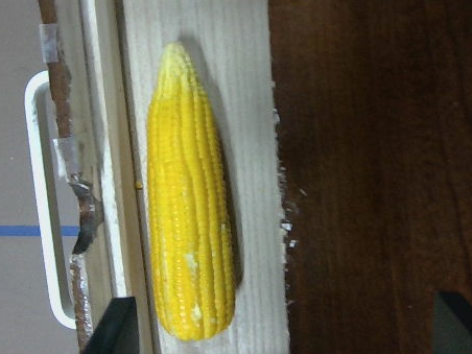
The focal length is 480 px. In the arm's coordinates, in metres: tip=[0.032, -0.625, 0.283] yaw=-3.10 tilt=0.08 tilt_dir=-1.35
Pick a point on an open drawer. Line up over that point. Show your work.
Open drawer: at (148, 16)
Going straight down, the gripper lands at: (267, 203)
Offset right in the picture: about -0.079 m
Offset up in the picture: about 0.131 m
Picture right, in the arm's axes = (cos(yaw), sin(yaw)) = (cos(-3.10), sin(-3.10)) = (-0.999, -0.042)
Picture up, in the arm's axes = (-sin(yaw), cos(yaw)) = (0.042, -0.999)
Move = offset right * picture right + offset up * picture up = -0.079 * (-0.999, -0.042) + 0.131 * (0.042, -0.999) = (0.084, -0.128) m
Target = tip + move = (0.032, -0.625) + (0.084, -0.128) = (0.116, -0.753) m
Length of the move = sqrt(0.084^2 + (-0.128)^2) = 0.153 m
Lined up to begin with (within 0.02 m)? 0.153 >= 0.02, so no
